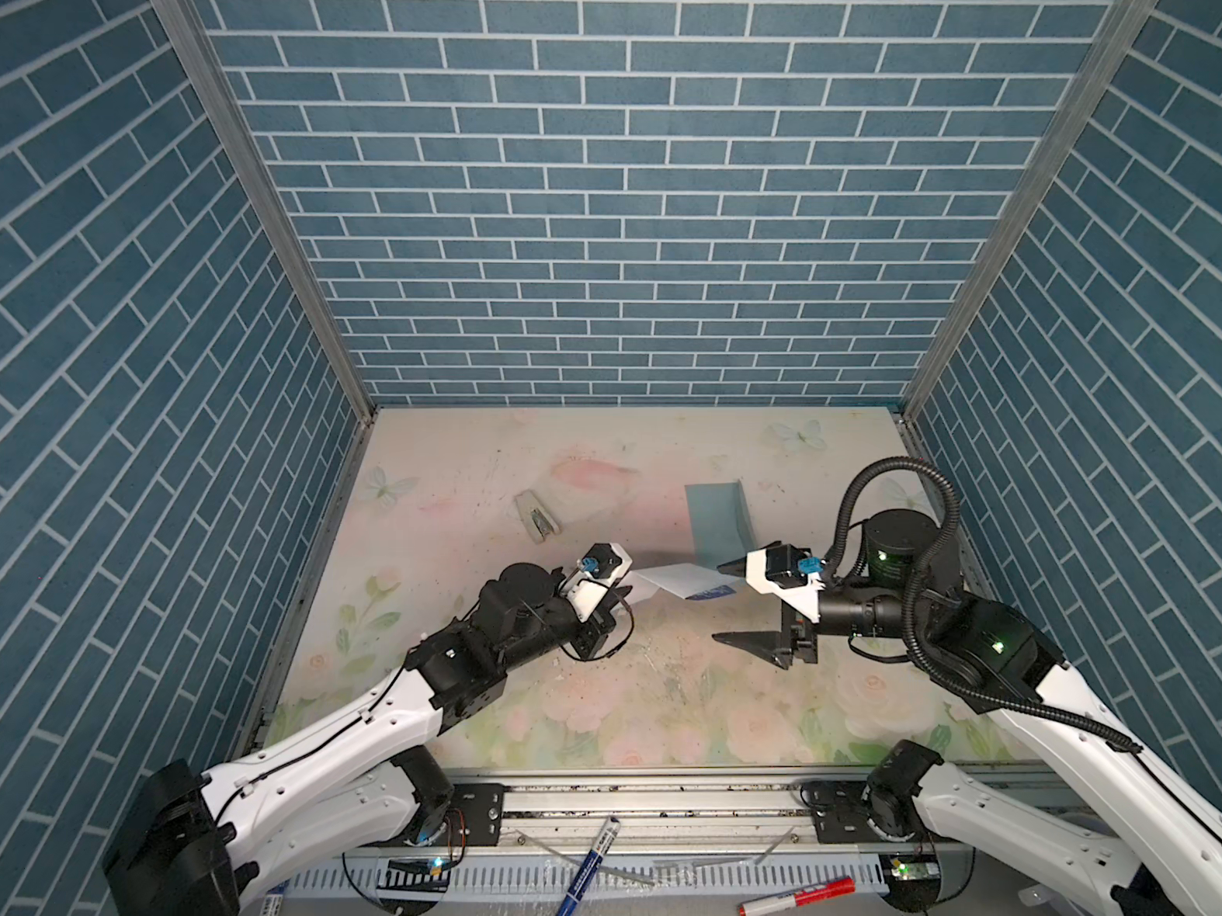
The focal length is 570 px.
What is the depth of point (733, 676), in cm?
87.6
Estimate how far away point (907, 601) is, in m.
0.481
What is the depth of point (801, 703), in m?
0.854
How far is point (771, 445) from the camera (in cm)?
119.4
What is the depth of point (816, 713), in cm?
84.3
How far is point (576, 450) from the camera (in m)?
1.170
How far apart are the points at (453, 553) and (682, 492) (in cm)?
43.8
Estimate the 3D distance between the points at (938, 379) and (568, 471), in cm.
79.1
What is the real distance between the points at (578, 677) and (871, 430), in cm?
80.8
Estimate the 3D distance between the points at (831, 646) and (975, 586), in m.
0.327
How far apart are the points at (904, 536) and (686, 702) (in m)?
0.485
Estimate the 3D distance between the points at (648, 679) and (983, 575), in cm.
65.6
